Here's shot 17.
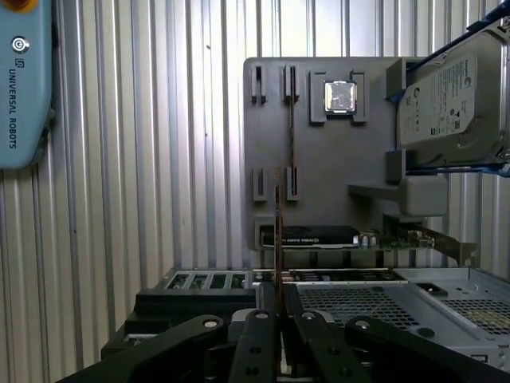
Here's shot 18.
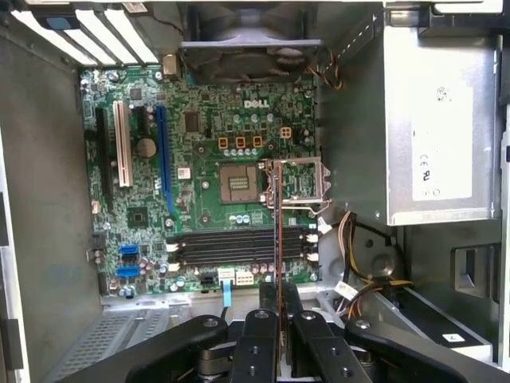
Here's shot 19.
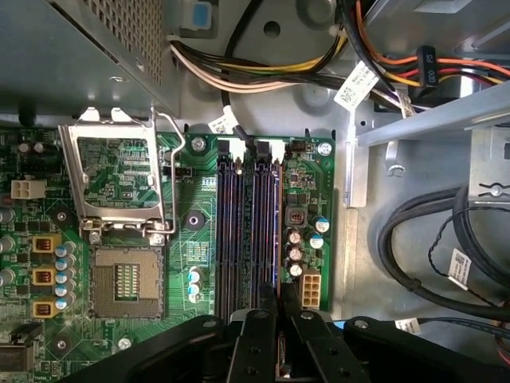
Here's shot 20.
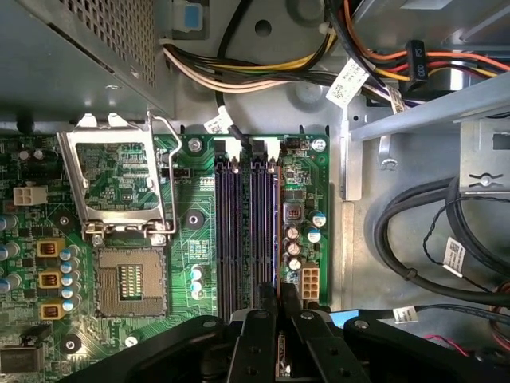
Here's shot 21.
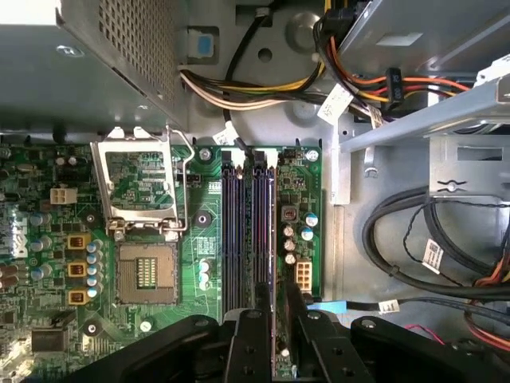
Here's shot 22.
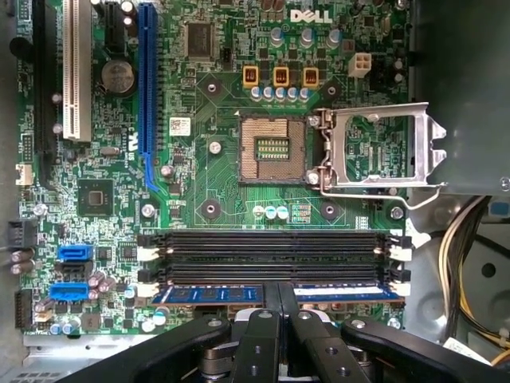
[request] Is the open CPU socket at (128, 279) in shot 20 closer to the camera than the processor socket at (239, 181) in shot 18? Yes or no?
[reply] yes
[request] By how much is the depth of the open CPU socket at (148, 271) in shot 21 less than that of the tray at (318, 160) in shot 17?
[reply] 14.4 cm
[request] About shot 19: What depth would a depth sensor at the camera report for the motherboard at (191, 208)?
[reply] approximately 18.0 cm
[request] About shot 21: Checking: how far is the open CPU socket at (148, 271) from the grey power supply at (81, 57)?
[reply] approximately 15.7 cm
